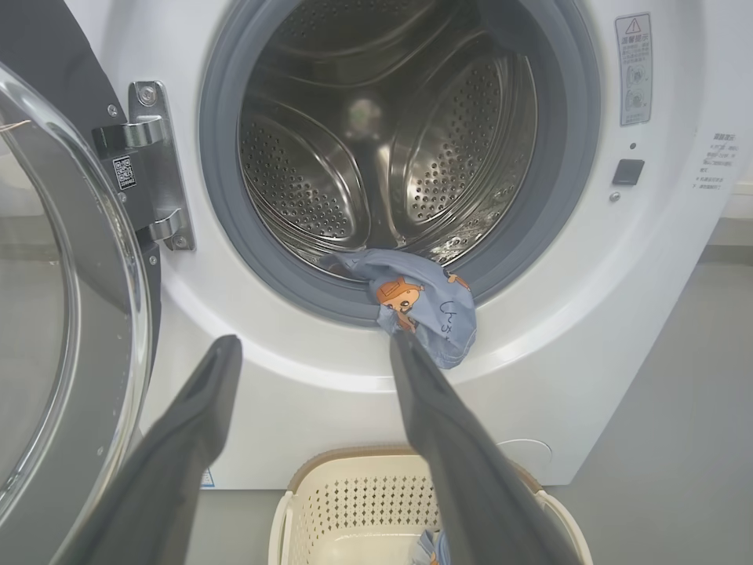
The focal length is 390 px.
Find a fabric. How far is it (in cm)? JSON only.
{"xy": [422, 295], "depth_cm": 39.6}
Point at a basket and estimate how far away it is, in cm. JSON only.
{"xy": [355, 511], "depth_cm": 52.4}
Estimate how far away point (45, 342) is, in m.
0.25
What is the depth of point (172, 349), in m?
0.42
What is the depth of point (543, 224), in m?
0.36
